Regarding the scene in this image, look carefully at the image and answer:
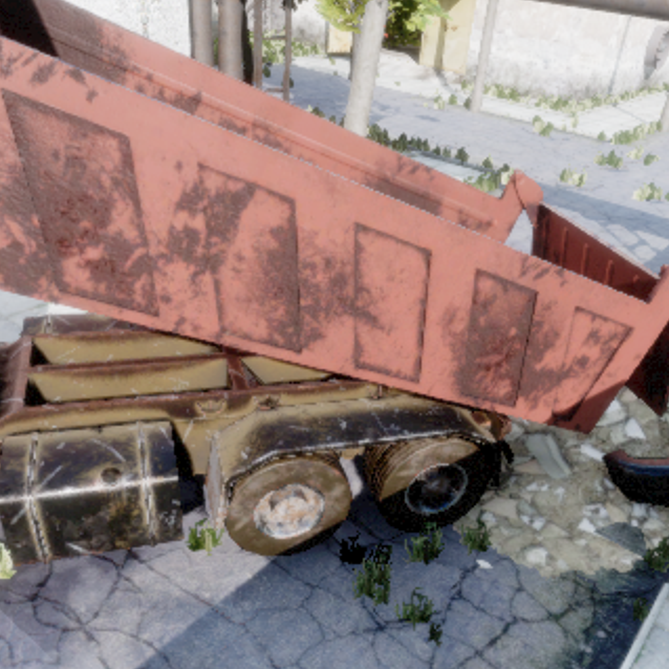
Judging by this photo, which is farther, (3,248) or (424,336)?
(424,336)

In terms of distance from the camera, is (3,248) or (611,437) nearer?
(3,248)

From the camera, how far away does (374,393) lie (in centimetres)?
690

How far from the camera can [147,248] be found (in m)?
4.77

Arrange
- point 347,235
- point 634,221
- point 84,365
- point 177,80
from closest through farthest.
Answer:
1. point 347,235
2. point 84,365
3. point 177,80
4. point 634,221

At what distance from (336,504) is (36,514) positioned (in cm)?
269

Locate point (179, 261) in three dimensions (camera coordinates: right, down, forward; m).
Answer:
(-1.05, -0.47, 4.83)

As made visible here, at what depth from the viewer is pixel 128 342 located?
740cm

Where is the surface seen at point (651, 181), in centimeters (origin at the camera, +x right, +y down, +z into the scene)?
(1047, -489, 2225)

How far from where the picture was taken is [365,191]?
495 cm

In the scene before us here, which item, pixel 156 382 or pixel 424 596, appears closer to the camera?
pixel 424 596

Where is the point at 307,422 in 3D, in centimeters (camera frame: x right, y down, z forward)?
(-25, 89, 647)

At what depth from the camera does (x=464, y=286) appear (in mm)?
5547

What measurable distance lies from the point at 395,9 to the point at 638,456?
15862 millimetres

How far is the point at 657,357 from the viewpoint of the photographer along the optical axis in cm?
696

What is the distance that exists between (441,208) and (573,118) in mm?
23412

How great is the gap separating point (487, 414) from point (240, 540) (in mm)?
2862

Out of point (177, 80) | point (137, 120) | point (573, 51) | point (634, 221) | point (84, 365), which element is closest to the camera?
point (137, 120)

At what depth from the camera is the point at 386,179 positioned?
8.22 metres

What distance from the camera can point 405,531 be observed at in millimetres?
7223

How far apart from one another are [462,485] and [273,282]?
330 centimetres

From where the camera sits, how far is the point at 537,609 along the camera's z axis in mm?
6350

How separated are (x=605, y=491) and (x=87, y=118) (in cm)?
661
